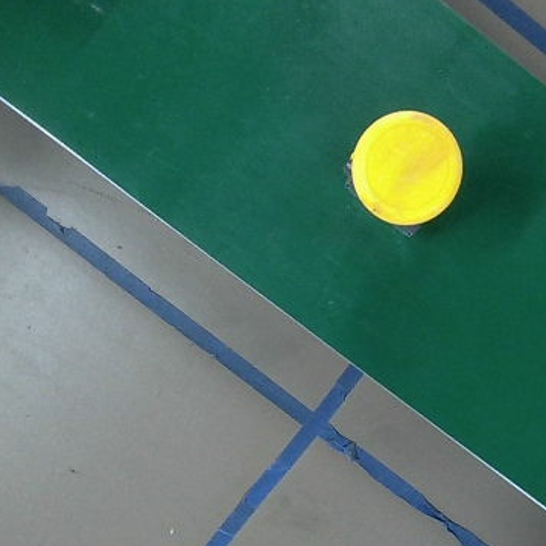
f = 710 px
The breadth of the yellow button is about 4.4 cm.
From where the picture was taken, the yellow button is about 27.8 cm away.
